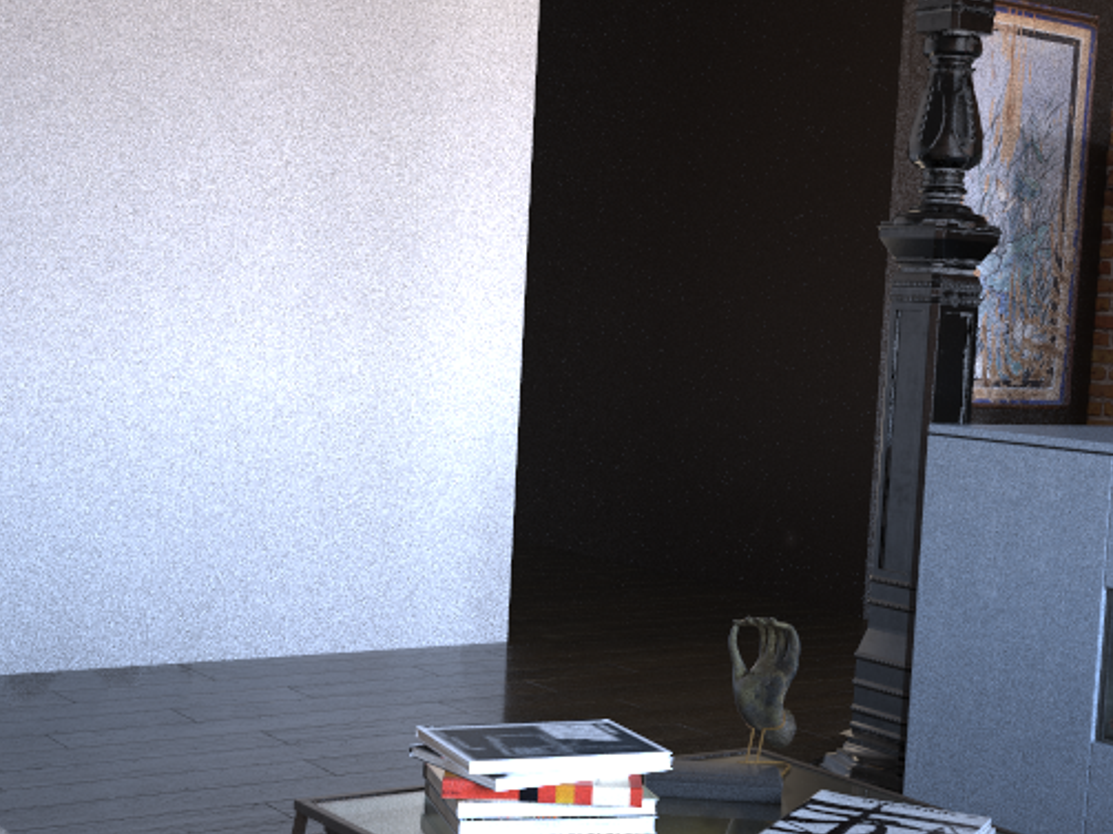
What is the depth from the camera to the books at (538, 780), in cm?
244.6
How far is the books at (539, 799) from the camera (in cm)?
245.2
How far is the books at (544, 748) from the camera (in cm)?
244.4
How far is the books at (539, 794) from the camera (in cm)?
242.7
